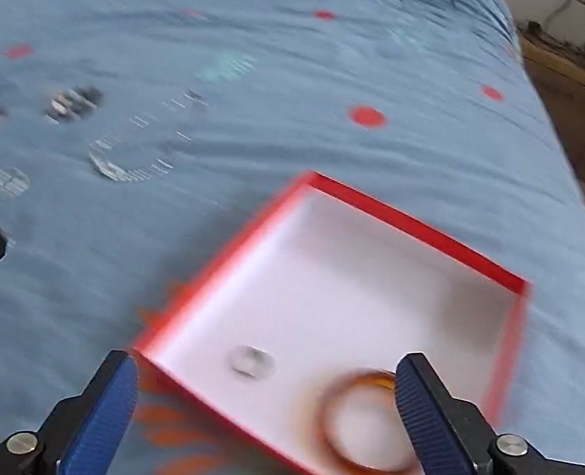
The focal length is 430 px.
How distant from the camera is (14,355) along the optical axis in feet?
0.807

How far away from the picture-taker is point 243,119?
0.462 metres

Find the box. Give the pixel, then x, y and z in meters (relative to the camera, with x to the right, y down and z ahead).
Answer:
(501, 320), at (0.168, 0.065, 0.311)

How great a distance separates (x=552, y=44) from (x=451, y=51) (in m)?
0.976

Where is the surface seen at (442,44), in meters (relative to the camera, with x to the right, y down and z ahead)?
(0.307, -0.387, 0.767)

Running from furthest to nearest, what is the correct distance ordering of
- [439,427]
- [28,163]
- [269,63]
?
[269,63] → [28,163] → [439,427]

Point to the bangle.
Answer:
(369, 424)

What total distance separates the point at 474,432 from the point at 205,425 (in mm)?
202

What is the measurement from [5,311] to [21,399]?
0.074 meters

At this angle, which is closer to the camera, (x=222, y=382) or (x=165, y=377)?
(x=165, y=377)

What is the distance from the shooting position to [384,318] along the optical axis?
1.023 feet

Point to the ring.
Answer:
[254,361]

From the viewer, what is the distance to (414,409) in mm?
99

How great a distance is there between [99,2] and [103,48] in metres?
0.262

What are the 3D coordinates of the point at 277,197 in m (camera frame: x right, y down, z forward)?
(-0.014, -0.036, 0.386)

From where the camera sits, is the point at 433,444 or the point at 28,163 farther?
the point at 28,163

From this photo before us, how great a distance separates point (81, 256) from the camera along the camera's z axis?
1.005ft

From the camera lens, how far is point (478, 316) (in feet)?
1.039

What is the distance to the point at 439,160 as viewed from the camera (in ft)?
1.500

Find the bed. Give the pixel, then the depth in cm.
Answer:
[257, 62], 57.2 cm

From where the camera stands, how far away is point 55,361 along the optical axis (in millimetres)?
250
